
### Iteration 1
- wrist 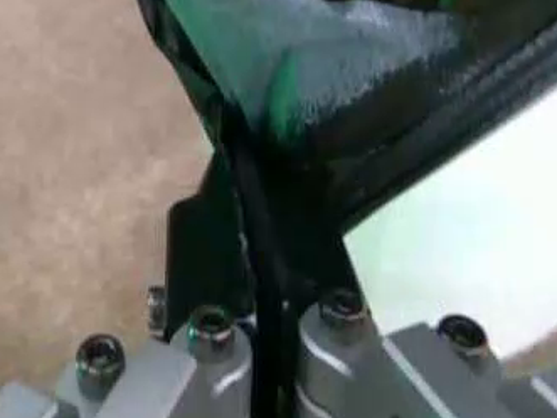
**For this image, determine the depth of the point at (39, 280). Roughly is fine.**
33 centimeters

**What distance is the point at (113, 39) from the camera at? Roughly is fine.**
45 centimeters

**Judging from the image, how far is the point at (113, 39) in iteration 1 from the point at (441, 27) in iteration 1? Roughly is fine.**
38 centimeters


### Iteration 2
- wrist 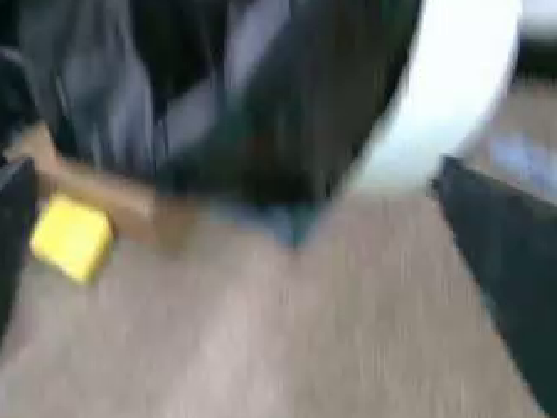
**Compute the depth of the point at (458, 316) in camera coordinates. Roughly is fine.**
51 centimeters


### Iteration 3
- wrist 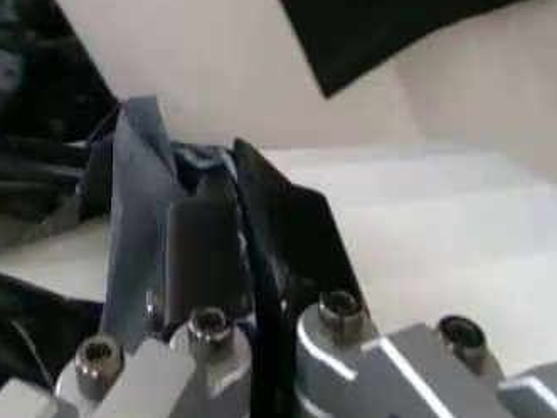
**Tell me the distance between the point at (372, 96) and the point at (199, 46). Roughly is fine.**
20 centimeters

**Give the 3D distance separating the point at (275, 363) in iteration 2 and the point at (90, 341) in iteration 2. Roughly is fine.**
22 centimeters

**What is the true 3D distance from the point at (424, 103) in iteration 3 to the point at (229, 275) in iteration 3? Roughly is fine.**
40 centimeters

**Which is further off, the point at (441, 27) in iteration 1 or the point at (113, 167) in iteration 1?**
the point at (113, 167) in iteration 1

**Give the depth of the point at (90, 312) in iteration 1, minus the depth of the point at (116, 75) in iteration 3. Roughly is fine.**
-41 centimeters

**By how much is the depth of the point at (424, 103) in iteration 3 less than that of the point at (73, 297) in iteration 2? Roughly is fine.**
18 centimeters

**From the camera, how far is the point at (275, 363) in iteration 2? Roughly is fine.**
54 centimeters

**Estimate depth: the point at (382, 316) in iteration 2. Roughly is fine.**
53 centimeters

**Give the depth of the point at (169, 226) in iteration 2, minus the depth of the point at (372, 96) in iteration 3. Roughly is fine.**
13 centimeters

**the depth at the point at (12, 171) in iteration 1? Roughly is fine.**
37 centimeters

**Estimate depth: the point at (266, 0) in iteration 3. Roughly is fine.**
49 centimeters

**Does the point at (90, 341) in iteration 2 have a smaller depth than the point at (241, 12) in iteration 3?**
no

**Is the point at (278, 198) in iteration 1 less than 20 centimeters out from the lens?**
yes

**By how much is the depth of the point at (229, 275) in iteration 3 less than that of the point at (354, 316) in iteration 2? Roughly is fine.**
44 centimeters

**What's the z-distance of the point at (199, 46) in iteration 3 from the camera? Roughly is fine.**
59 centimeters

